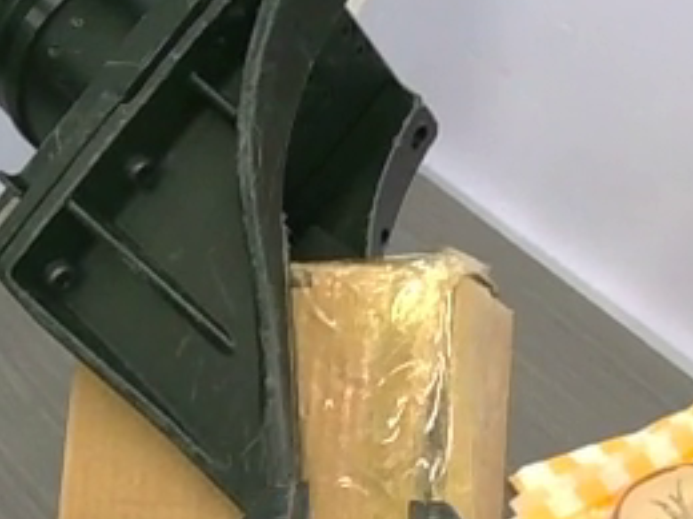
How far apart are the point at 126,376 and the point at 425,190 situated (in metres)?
0.73

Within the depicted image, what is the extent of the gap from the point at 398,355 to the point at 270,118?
2.40 inches

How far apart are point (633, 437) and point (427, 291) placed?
566 mm

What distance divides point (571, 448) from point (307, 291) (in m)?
0.54

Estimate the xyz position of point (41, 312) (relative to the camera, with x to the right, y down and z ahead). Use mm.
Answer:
(-67, 12, 231)

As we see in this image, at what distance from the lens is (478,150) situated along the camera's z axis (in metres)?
0.96

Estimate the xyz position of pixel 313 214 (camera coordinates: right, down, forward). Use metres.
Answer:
(-0.009, -0.012, 0.296)

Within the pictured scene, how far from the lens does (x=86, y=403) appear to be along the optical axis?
240mm

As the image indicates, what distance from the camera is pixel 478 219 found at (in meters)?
0.93

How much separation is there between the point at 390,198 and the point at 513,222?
2.159 feet

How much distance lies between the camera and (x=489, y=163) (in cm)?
95.1

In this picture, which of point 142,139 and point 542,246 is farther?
point 542,246

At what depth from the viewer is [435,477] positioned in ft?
0.67

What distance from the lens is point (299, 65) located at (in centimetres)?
24.0

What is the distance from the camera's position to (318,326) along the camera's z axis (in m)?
0.22

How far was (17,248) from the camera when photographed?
0.23 metres

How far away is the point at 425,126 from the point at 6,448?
0.42 meters

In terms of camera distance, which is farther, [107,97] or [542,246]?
[542,246]

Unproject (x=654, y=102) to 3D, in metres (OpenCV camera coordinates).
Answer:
(0.237, -0.119, 0.817)

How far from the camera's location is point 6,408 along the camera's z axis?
0.65m
